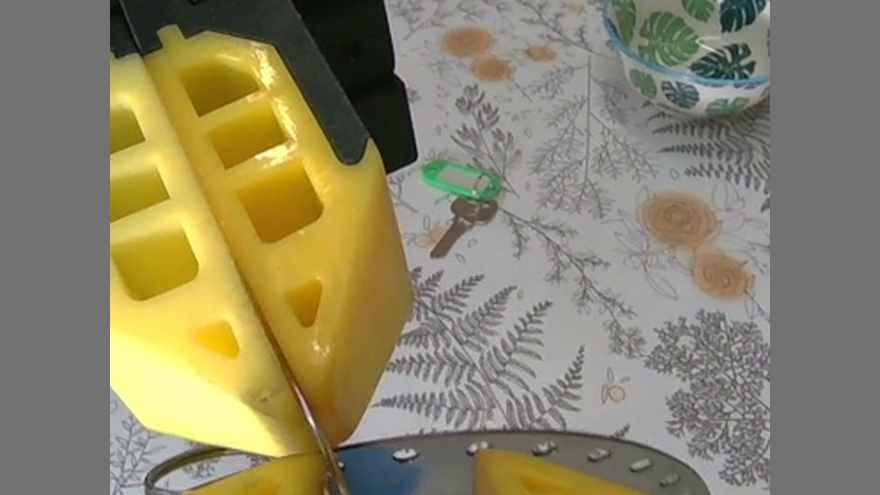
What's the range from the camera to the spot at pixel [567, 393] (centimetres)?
31.8cm.
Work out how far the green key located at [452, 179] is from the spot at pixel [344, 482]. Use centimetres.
32.2cm.
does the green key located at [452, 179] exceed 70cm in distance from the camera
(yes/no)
No.
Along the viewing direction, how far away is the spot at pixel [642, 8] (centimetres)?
45.4cm.
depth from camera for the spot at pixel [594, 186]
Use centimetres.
40.5cm.
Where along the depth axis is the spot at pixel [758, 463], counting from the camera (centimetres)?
29.3cm.
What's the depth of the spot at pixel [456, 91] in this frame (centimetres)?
47.1cm.
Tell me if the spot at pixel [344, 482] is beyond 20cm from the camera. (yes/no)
No.
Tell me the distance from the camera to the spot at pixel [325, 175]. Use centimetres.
9.8cm.
